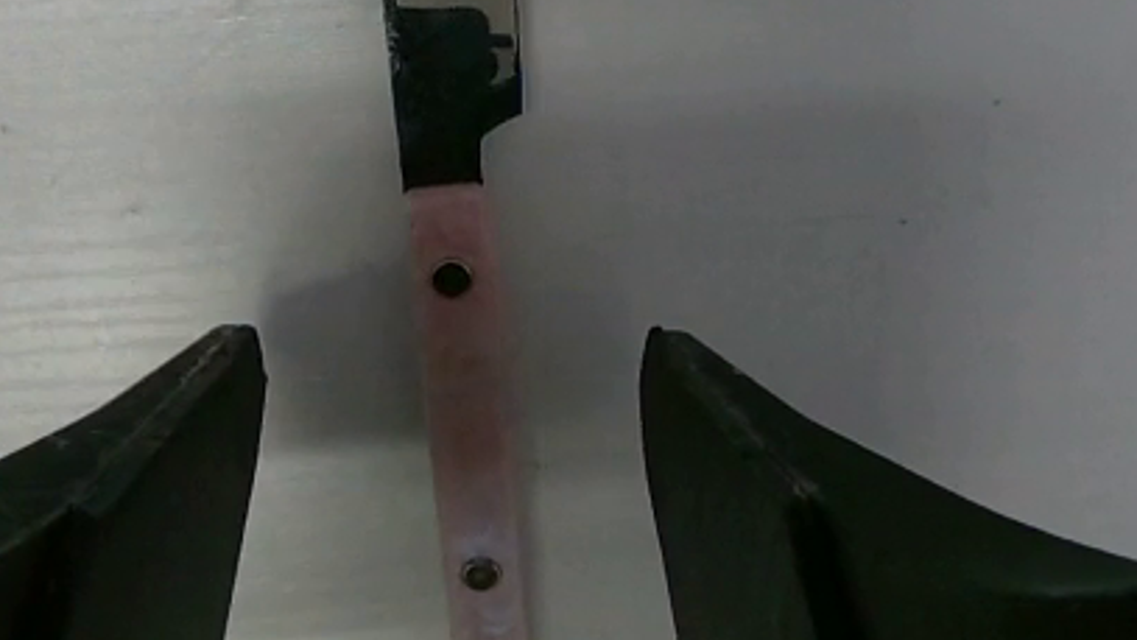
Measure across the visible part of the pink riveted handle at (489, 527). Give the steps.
Actual size ≈ 1.1 cm
Endpoints: (443, 532), (518, 525)
Size in the image = √((518 − 443)² + (532 − 525)²) = 75 px
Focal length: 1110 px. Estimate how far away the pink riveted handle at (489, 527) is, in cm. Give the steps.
Distance = focal length × actual size / size in the image = 1110 × 1.1 / 75 = 16.3 cm
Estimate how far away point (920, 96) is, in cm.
14.7
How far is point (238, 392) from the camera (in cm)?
13.5
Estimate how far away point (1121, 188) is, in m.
0.150
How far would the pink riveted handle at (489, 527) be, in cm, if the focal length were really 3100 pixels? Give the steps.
Distance = focal length × actual size / size in the image = 3100 × 1.1 / 75 = 45.5 cm
